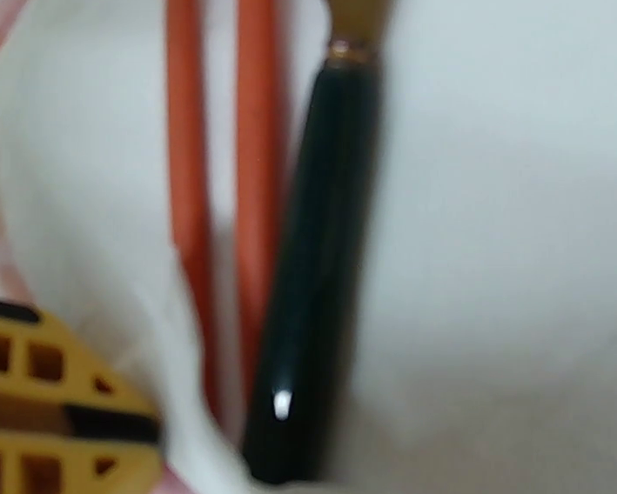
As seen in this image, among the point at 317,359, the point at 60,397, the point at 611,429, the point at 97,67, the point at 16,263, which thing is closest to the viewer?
the point at 611,429

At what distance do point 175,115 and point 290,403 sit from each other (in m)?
0.06

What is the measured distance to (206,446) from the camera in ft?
0.36

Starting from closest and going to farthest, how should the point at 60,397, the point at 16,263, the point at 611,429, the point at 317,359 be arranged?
the point at 611,429
the point at 317,359
the point at 60,397
the point at 16,263

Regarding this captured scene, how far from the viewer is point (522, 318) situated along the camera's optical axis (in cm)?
7.5

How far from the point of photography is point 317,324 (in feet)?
0.29

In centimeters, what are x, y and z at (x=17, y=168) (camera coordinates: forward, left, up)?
(16.9, 9.3, 2.6)

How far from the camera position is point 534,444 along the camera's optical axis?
0.07 metres

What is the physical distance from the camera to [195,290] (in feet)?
0.36

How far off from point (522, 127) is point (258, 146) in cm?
4.3

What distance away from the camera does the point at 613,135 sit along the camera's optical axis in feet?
0.21

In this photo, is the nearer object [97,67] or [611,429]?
[611,429]

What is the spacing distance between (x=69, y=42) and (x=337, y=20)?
0.09 m

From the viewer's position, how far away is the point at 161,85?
116 mm

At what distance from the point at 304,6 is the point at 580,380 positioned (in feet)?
0.23

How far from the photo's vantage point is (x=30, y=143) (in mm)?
161

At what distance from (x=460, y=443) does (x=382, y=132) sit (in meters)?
0.05

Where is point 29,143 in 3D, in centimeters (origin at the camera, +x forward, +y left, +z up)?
(16.2, 8.6, 3.2)

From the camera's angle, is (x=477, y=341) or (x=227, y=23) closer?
(x=477, y=341)

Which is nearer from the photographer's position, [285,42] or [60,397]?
[285,42]

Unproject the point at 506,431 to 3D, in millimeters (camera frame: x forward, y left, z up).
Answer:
(77, -29, -26)

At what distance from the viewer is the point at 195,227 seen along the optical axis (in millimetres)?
108
